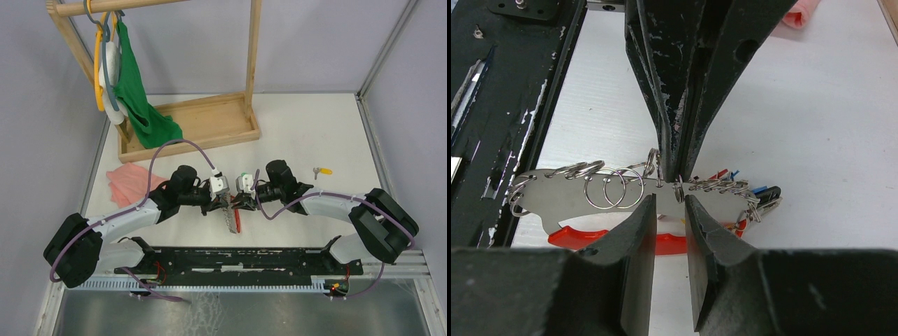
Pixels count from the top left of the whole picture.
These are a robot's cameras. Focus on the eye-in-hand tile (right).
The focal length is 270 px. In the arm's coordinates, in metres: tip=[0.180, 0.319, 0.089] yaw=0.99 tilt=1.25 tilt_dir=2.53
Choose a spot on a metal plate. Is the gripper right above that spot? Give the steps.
Metal plate: at (563, 199)
Going straight down, the gripper lands at: (668, 205)
Offset right in the image: about -0.060 m
Offset up in the image: about 0.000 m
Image right, in the arm's axes = (cos(yaw), sin(yaw)) = (cos(0.99), sin(0.99)) = (0.549, 0.836)
Image up, in the arm's axes = (-sin(yaw), cos(yaw)) = (-0.836, 0.549)
Move = offset right * image right + offset up * image up = -0.060 * (0.549, 0.836) + 0.000 * (-0.836, 0.549) = (-0.033, -0.050) m
Target = tip + move = (0.180, 0.319) + (-0.033, -0.050) = (0.147, 0.269) m
Distance to move = sqrt((-0.033)^2 + (-0.050)^2) = 0.060 m
Lined up (within 0.02 m)? 0.060 >= 0.02, so no
